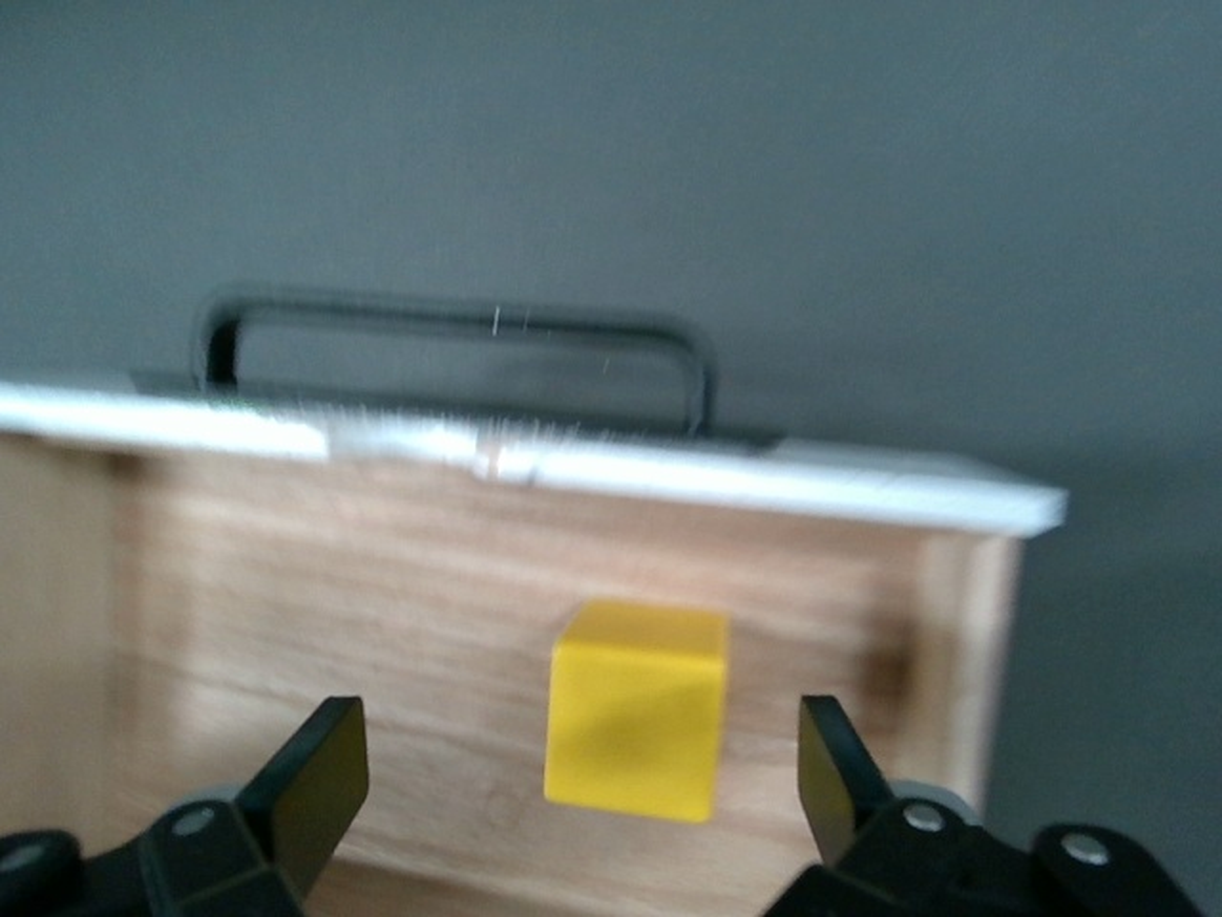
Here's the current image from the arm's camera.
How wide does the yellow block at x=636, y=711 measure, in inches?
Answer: The real-world width of the yellow block at x=636, y=711 is close to 1.8 inches.
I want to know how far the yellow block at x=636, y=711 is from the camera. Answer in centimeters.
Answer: The camera sees the yellow block at x=636, y=711 at a depth of 19.4 centimeters.
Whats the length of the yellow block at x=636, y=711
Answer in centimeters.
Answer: The physical length of the yellow block at x=636, y=711 comes to roughly 6.5 centimeters.
